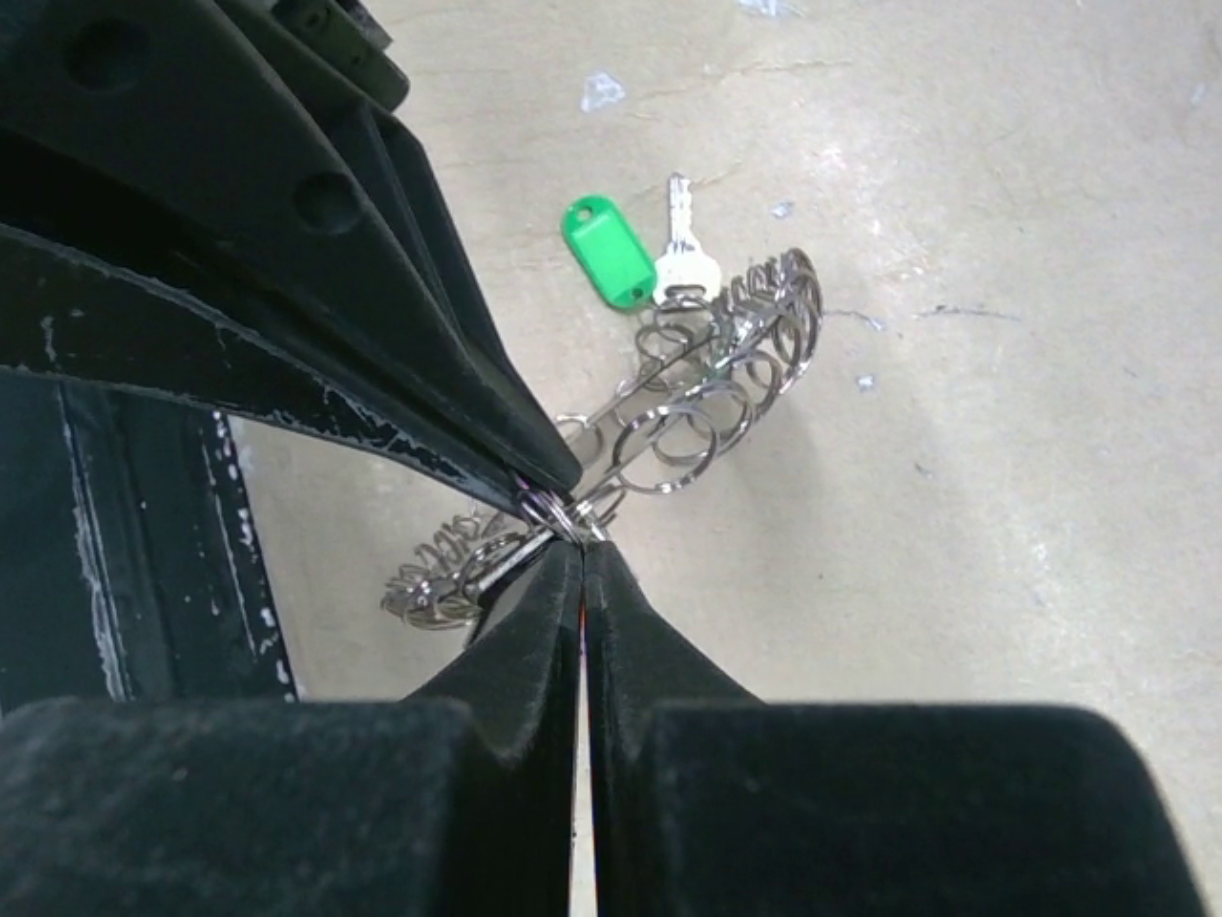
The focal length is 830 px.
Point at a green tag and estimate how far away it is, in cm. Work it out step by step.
Pixel: (602, 239)
Edges: (584, 270), (636, 235)
Apparent span = √((636 − 584)² + (270 − 235)²) = 63 px
True span ≈ 2.3 cm
Depth = focal length × true span / apparent span = 830 × 2.3 / 63 = 30.3 cm
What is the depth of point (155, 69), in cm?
8.1
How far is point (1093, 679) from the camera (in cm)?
26.6
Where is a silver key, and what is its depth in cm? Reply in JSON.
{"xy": [686, 268], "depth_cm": 30.4}
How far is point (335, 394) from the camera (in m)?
0.125
